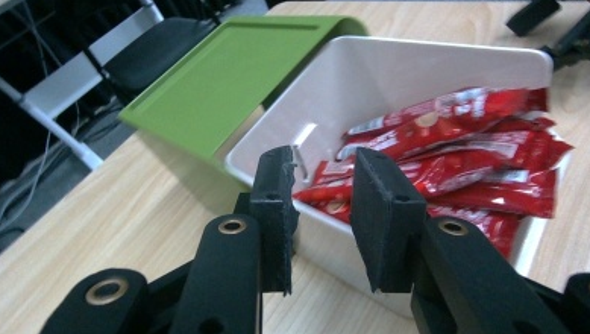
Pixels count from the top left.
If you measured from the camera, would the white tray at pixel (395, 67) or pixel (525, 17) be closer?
the white tray at pixel (395, 67)
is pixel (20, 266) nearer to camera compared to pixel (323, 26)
no
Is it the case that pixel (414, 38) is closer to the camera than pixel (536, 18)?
no
